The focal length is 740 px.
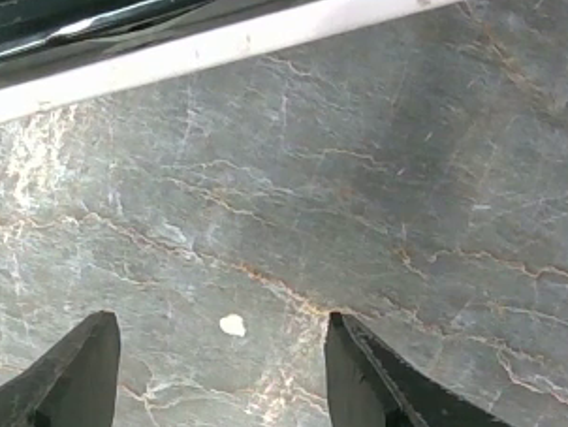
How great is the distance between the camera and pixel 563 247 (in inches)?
7.37

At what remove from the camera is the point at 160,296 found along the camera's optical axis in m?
0.201

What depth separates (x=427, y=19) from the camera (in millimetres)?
175

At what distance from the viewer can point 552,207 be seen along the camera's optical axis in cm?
18.5

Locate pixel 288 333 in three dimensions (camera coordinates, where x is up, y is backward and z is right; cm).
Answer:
(-3.3, -20.0, 0.1)

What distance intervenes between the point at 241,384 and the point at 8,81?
11.2 centimetres

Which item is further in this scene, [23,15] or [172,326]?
[172,326]

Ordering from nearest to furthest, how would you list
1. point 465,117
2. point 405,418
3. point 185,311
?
1. point 405,418
2. point 465,117
3. point 185,311

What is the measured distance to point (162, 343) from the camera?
20.5cm

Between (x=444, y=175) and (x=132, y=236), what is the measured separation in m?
0.083

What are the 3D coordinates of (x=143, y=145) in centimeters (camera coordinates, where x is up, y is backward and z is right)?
(1.8, -19.0, -3.7)

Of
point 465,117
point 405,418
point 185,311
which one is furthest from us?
point 185,311

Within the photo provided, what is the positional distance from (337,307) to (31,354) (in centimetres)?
9.1

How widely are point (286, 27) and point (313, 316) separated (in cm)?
9.8

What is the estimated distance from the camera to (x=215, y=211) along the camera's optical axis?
19.3 centimetres

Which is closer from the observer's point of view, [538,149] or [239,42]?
[239,42]

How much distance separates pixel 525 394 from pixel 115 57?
140 mm

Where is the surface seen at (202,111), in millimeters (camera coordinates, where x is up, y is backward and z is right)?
(26, -186, -21)

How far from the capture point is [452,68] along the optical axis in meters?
0.178

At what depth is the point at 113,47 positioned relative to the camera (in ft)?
0.422

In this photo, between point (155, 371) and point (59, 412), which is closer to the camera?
point (59, 412)

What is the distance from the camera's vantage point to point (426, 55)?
17.8 centimetres

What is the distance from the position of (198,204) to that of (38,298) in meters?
0.056
